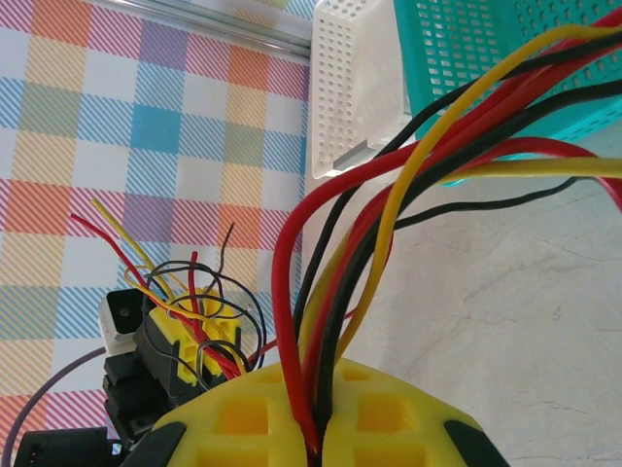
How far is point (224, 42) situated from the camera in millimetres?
812

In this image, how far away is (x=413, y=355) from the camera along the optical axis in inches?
17.80

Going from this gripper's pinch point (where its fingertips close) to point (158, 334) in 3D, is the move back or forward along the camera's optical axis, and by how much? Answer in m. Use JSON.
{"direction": "forward", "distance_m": 0.167}

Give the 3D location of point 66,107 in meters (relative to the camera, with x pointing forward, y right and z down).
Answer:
(0.675, -0.428, -0.227)

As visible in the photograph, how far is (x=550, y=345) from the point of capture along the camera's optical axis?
306 millimetres

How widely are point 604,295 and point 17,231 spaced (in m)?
0.783

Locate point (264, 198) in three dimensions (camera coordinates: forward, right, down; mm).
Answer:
(815, -89, -76)

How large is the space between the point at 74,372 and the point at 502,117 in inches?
29.93

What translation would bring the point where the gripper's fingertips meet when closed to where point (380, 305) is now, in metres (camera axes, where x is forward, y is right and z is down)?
(0.426, 0.099, 0.060)

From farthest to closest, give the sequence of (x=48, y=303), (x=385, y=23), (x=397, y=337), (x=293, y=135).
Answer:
1. (x=293, y=135)
2. (x=48, y=303)
3. (x=385, y=23)
4. (x=397, y=337)

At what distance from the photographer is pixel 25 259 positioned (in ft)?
2.066

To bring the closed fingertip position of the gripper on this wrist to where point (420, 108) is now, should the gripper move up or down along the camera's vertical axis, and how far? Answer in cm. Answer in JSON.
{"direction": "up", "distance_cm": 14.0}

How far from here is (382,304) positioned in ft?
1.697

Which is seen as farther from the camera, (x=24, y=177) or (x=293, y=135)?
(x=293, y=135)

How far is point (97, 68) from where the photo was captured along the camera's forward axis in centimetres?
70.3

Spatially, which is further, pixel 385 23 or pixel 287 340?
pixel 385 23

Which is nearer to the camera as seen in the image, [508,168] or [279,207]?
[508,168]

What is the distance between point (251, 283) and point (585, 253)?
0.601 metres

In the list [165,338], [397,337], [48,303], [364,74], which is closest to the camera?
[165,338]

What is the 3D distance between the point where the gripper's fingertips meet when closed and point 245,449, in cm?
3.5

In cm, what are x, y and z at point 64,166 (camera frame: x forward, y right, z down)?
(66.6, -42.5, -12.0)

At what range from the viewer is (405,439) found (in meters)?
0.059

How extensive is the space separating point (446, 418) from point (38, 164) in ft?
2.542

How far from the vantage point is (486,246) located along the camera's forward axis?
0.370 meters

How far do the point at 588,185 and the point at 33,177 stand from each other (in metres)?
0.771

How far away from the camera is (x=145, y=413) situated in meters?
0.261

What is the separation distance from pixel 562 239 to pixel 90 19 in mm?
833
